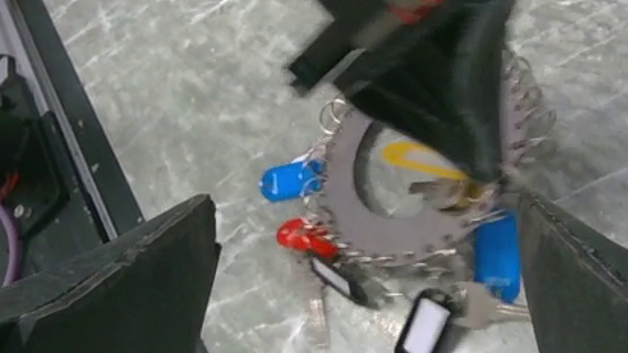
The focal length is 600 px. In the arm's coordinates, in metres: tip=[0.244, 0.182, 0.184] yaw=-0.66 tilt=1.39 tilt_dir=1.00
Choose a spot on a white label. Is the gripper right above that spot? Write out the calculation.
White label: pixel (429, 318)
Where the gripper would land: (538, 327)
Offset right in the picture ≈ -0.054 m
Offset up in the picture ≈ 0.008 m
Picture right, in the arm's axes = (cos(yaw), sin(yaw)) = (cos(-0.66), sin(-0.66)) = (0.790, -0.613)
Picture up, in the arm's axes = (-sin(yaw), cos(yaw)) = (0.613, 0.790)
Move = offset right * picture right + offset up * picture up = -0.054 * (0.790, -0.613) + 0.008 * (0.613, 0.790) = (-0.038, 0.039) m
Target = tip + move = (0.244, 0.182) + (-0.038, 0.039) = (0.206, 0.221) m
Distance to move = sqrt((-0.038)^2 + 0.039^2) = 0.054 m
Lined up (within 0.02 m)? 0.054 >= 0.02, so no
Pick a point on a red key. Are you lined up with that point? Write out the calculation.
Red key: pixel (301, 238)
Where the gripper would land: (538, 327)
Offset right in the picture ≈ -0.129 m
Offset up in the picture ≈ 0.058 m
Picture right, in the arm's axes = (cos(yaw), sin(yaw)) = (cos(-0.66), sin(-0.66)) = (0.790, -0.613)
Picture up, in the arm's axes = (-sin(yaw), cos(yaw)) = (0.613, 0.790)
Move = offset right * picture right + offset up * picture up = -0.129 * (0.790, -0.613) + 0.058 * (0.613, 0.790) = (-0.066, 0.125) m
Target = tip + move = (0.244, 0.182) + (-0.066, 0.125) = (0.178, 0.307) m
Distance to move = sqrt((-0.066)^2 + 0.125^2) = 0.141 m
Lined up (within 0.02 m)? 0.141 >= 0.02, so no
